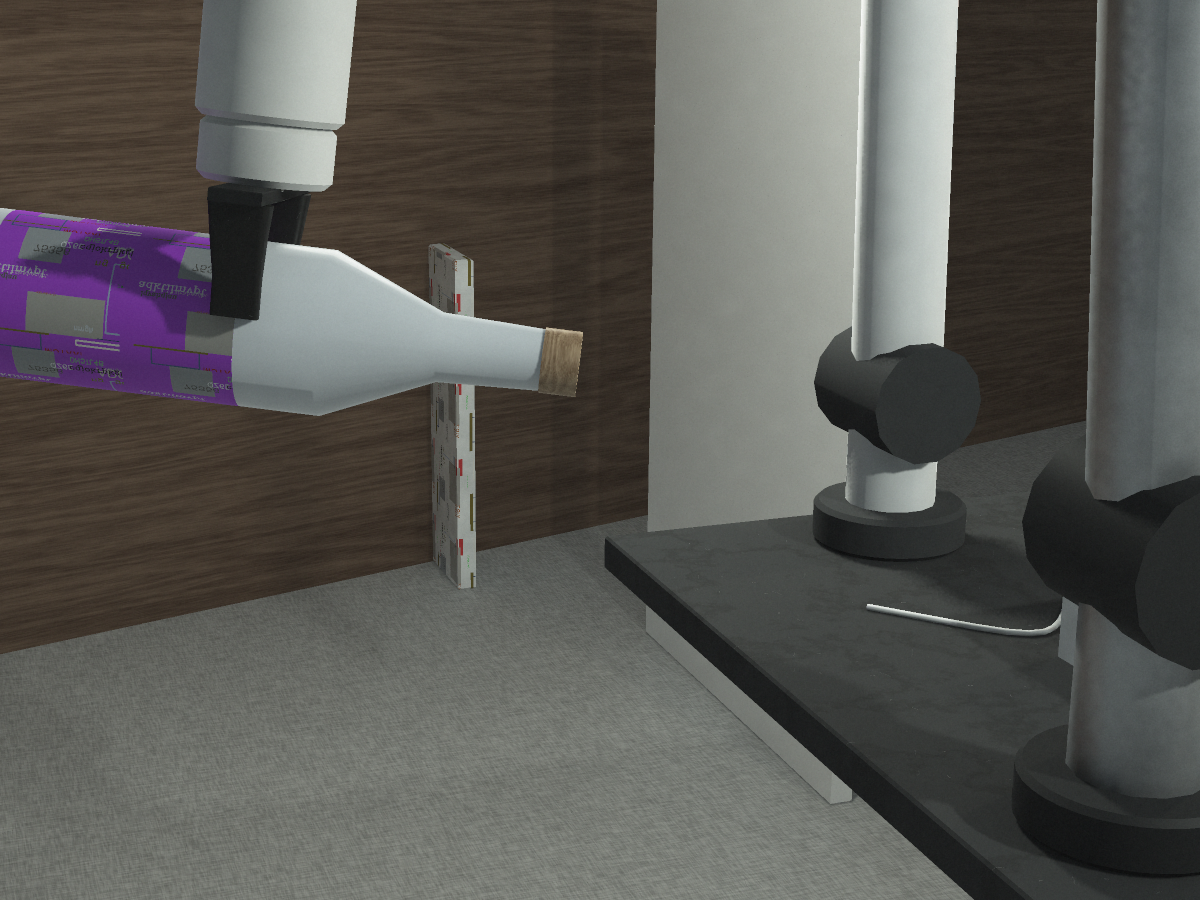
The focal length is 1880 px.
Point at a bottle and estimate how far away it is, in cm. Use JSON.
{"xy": [281, 359], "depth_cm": 82.2}
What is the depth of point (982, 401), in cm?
530.2
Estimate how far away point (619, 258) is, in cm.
442.8
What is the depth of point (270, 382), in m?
0.829
